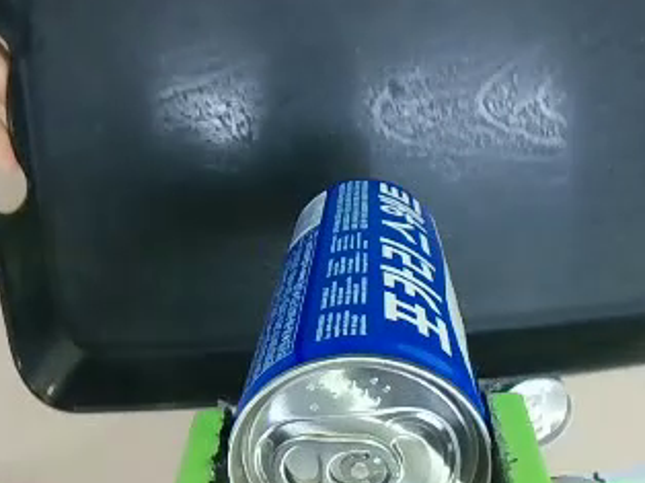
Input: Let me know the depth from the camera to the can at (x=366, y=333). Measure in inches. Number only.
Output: 5
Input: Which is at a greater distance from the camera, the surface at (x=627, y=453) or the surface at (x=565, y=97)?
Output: surface at (x=627, y=453)
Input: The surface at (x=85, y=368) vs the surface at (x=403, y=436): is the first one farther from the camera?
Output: yes
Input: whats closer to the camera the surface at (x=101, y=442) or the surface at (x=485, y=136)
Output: surface at (x=485, y=136)
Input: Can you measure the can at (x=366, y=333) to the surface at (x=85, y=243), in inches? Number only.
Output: 10
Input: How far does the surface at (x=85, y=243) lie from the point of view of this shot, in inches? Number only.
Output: 14
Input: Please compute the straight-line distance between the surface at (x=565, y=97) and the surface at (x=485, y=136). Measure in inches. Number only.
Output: 2
